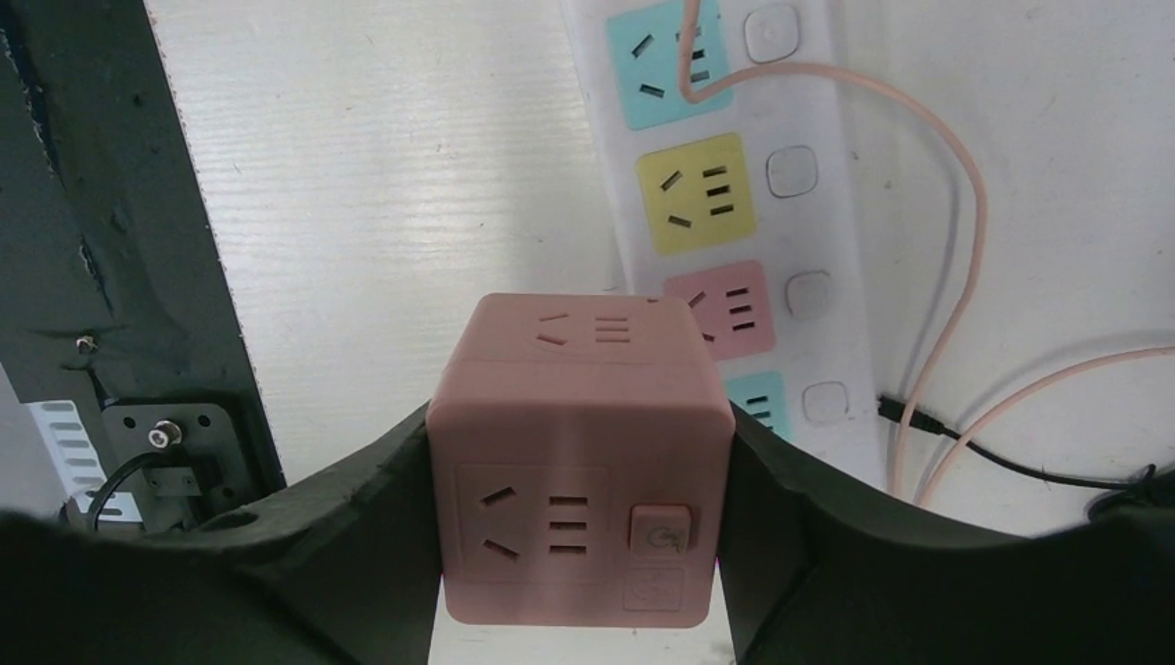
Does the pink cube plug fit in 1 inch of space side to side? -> no
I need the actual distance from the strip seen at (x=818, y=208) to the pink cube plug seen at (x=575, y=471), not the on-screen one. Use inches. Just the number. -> 6.2
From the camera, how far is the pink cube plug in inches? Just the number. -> 4.4
